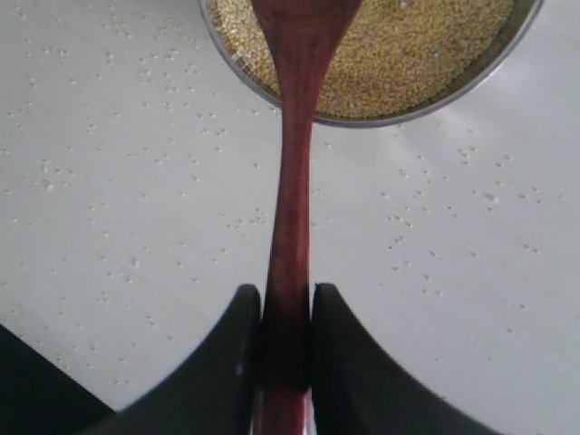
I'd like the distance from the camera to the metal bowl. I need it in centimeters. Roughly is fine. 17 centimetres.
